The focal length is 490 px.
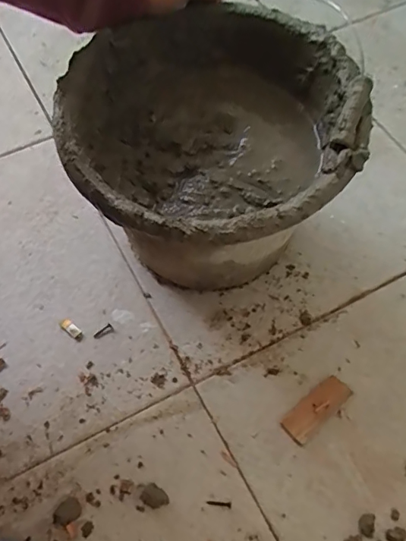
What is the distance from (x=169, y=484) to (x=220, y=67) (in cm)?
43.7

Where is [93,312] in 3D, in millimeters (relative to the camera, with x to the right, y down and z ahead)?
(-125, 48, 553)

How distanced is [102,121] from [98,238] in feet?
0.495

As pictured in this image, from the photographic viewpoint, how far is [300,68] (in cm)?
51.0

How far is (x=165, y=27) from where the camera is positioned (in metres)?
0.514

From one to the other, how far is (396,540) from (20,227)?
52.6 centimetres

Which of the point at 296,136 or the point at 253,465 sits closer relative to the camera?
the point at 253,465

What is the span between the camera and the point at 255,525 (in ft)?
1.476

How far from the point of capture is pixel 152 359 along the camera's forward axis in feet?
1.721

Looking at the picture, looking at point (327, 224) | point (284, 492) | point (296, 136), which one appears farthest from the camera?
point (327, 224)

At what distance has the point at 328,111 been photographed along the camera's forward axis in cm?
49.5

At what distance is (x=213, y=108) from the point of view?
536mm

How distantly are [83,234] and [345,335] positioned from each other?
33.3 centimetres

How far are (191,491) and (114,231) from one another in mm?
307

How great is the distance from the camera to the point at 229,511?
1.490 feet

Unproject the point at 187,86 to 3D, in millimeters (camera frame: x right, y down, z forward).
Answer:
(-18, -202, 540)

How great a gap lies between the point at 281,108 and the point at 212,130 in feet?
0.268

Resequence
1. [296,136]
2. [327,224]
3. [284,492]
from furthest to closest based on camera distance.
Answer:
[327,224] > [296,136] > [284,492]

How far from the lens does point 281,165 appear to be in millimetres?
502

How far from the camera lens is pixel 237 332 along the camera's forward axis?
1.779 feet

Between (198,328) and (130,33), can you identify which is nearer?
(130,33)

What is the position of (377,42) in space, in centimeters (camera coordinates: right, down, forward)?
(27.0, -35.3, 77.2)

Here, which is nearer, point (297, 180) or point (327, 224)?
point (297, 180)
